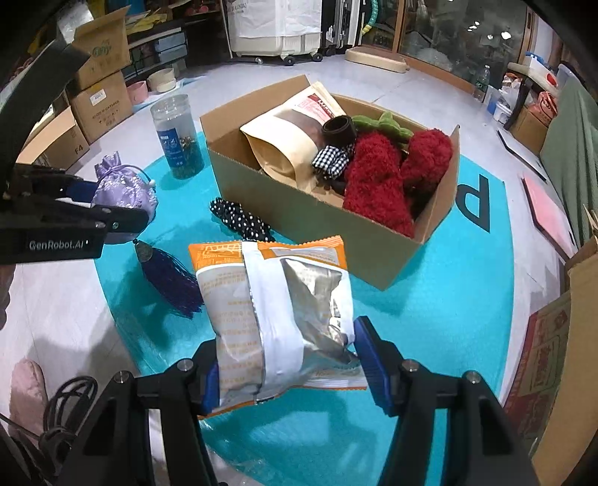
Looking from the camera, how much further away is pixel (141, 111) than pixel (129, 254)? Reply in plain English.

Looks like 0.335 meters.

Looking from the camera, how much further away is pixel (417, 276) than pixel (382, 214)? Reply in plain English.

Looks like 0.039 meters.

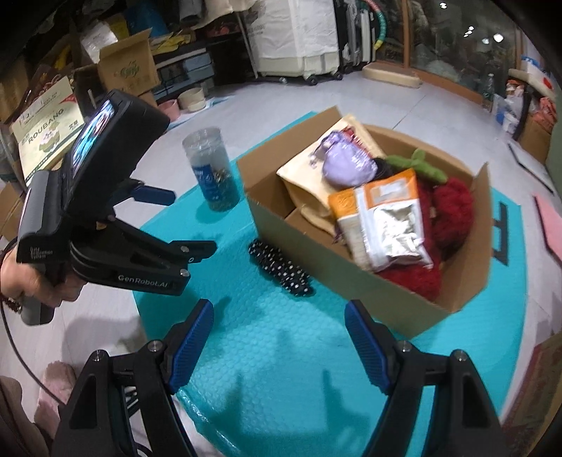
Looking from the camera, how much further away is pixel (196, 259) than pixel (170, 278)? Reply in plain English.

Looks like 0.041 meters.

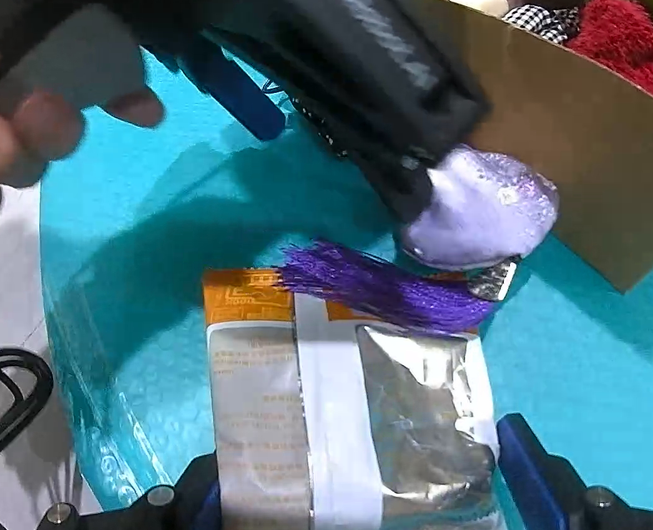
Looking from the camera, how much further away is pixel (158, 241) than pixel (606, 513)? Reply in plain English.

Looks like 0.138 meters.

